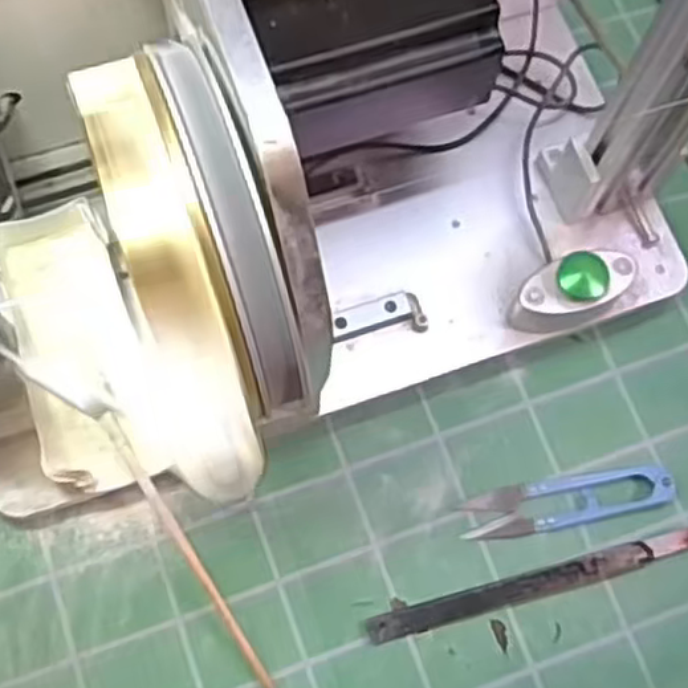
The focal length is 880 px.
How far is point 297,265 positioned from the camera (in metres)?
0.26

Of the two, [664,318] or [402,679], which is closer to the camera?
[402,679]

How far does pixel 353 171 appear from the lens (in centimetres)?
44.3

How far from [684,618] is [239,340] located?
0.900ft

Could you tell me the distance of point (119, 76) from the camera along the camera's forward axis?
0.27 metres

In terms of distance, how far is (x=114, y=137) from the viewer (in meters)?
0.26

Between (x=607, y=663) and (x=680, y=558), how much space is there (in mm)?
61

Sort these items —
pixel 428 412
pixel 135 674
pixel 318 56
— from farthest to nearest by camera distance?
pixel 428 412
pixel 135 674
pixel 318 56

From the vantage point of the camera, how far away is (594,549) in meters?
0.41

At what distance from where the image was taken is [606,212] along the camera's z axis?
17.64 inches

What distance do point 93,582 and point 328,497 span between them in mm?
116

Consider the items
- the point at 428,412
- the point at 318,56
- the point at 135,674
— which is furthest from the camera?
the point at 428,412

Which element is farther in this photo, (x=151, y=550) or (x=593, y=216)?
(x=593, y=216)

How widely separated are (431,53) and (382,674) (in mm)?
269

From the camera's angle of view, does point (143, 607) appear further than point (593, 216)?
No

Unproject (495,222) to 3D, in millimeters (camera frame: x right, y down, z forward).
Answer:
(76, -60, 443)

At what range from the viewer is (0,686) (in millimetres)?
383

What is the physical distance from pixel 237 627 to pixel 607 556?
0.571ft

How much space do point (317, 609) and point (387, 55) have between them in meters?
0.24

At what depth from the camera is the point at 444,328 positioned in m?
0.42

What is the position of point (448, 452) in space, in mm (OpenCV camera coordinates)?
(51, 54, 423)

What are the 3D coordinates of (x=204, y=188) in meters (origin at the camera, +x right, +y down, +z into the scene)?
(-0.037, -0.041, 0.237)

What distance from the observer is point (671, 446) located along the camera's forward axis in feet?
1.40
